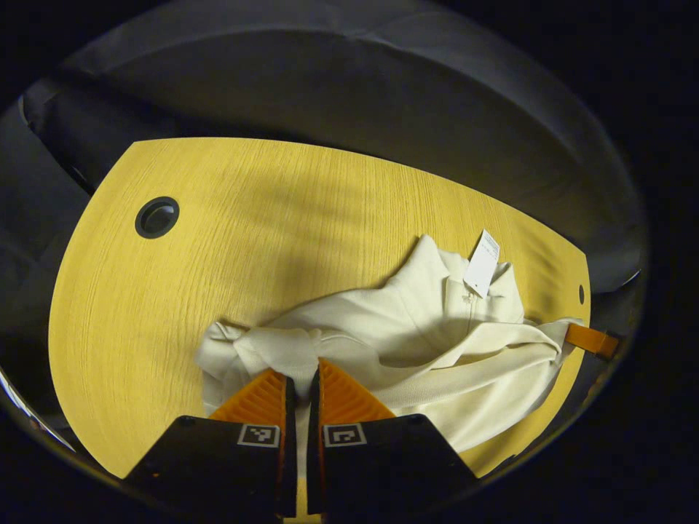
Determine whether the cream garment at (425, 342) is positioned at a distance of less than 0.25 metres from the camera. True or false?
True
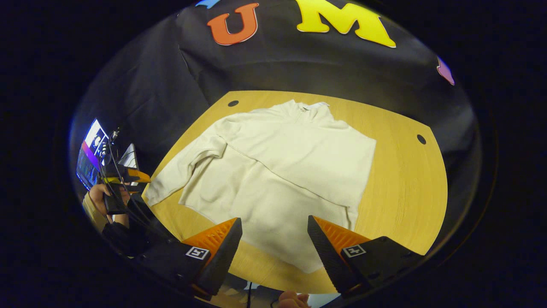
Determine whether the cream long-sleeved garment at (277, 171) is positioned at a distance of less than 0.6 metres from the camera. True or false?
True
